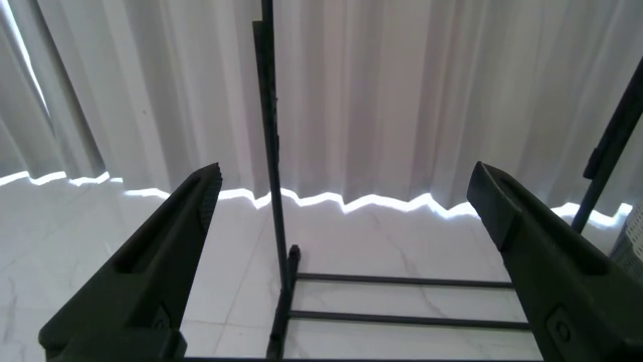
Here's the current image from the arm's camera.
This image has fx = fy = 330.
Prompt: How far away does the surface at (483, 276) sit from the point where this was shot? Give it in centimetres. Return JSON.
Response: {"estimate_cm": 104.2}

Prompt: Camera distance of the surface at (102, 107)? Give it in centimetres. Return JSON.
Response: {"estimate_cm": 134.0}

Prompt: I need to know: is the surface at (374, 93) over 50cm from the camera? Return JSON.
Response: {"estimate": true}

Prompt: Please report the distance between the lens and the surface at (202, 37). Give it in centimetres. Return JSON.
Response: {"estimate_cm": 115.0}

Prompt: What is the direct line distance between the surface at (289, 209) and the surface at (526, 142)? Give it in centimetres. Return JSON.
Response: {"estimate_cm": 93.9}

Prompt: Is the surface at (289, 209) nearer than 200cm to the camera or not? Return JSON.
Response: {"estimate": true}

